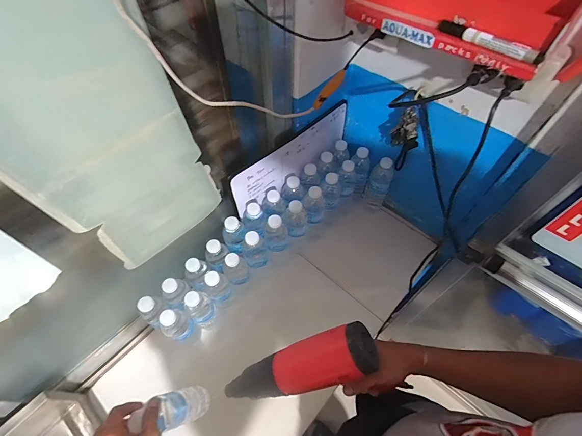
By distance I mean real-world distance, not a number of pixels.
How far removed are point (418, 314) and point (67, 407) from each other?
4.824ft

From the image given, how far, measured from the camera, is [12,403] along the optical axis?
0.554 metres

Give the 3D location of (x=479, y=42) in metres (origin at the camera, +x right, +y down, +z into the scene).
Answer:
(0.252, -0.235, 0.405)

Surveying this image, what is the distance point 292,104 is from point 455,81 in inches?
12.63

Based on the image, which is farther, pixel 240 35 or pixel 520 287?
pixel 520 287

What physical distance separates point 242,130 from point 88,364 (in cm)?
69.3

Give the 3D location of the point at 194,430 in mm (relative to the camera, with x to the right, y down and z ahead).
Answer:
(-208, 458, 651)

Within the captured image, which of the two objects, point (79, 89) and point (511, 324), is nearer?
point (79, 89)

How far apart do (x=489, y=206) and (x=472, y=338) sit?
47.82 inches

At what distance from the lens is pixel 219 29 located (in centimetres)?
68.4

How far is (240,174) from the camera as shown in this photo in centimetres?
67.2

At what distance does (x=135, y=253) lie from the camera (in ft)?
1.902

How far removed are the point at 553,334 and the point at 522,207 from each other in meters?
1.357

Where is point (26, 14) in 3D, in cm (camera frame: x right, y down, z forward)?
(-25.2, -19.4, 28.8)

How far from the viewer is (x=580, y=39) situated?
47.7 cm

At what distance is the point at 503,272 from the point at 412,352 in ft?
1.144

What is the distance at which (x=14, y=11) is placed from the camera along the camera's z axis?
0.281 metres

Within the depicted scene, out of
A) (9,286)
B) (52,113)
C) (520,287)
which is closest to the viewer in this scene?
(52,113)

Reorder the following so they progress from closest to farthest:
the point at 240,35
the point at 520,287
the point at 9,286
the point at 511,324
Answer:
the point at 240,35
the point at 520,287
the point at 9,286
the point at 511,324

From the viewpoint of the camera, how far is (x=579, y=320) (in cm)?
62.4

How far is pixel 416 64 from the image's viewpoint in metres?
0.626

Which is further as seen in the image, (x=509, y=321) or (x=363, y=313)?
(x=509, y=321)

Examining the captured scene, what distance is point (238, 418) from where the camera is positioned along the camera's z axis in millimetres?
668
